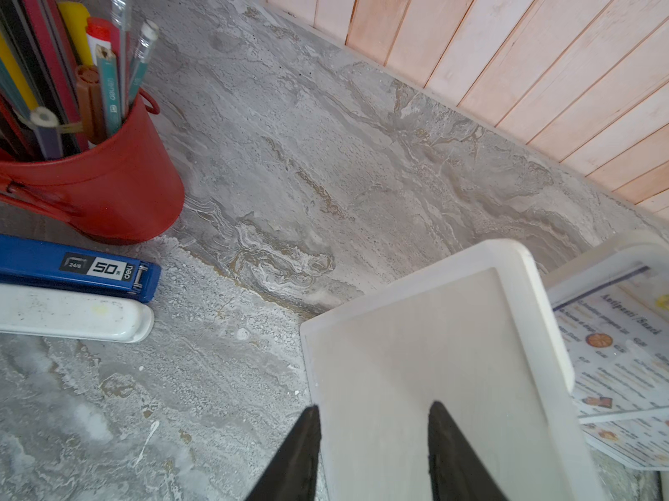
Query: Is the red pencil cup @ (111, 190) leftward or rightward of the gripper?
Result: That's left.
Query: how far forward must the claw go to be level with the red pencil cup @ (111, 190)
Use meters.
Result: It's 0.121 m.
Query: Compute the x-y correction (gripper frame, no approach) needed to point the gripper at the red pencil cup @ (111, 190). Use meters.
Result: The gripper should go 0.172 m left and 0.041 m up.
